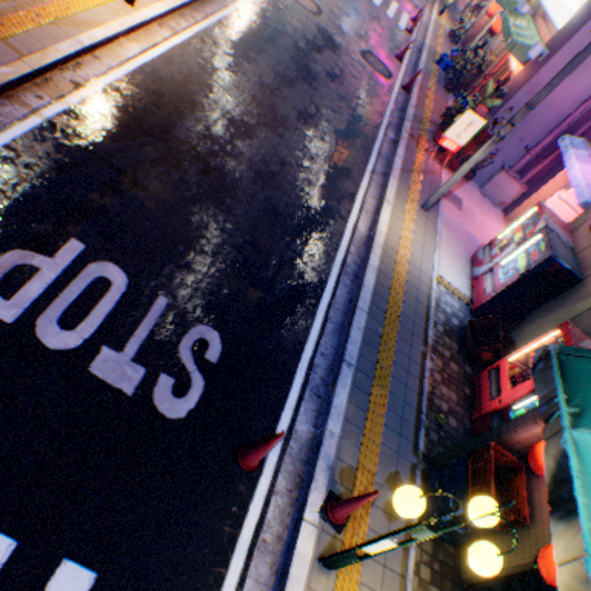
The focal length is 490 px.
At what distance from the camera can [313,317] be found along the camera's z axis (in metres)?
8.28

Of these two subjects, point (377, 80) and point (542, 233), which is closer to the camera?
point (542, 233)

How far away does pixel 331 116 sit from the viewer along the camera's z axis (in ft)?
44.5

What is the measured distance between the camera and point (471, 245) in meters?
13.4

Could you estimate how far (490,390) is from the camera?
8.79 m

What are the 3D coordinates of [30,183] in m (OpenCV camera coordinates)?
(-3.50, -1.43, 6.66)

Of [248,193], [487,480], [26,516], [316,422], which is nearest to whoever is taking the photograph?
[26,516]

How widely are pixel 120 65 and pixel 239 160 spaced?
2.66m

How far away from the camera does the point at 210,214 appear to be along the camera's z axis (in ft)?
27.4

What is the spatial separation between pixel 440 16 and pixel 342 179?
75.9ft

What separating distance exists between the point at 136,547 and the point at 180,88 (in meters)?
8.54

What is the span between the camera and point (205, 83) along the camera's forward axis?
1079 centimetres

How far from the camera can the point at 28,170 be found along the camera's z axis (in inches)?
267

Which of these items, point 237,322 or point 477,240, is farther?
point 477,240

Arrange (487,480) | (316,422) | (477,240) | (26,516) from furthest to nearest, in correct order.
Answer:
(477,240), (316,422), (487,480), (26,516)

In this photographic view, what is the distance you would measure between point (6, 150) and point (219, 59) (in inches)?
253

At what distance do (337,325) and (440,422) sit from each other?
2391 millimetres

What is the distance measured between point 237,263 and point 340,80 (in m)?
9.77

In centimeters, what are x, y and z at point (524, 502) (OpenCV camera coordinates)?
(300, 273, 623)

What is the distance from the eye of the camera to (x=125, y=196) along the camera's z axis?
296 inches

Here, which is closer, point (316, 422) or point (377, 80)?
point (316, 422)

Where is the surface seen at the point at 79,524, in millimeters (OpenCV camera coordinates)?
(-2077, 2206, 4524)

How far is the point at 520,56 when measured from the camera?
15.6 m
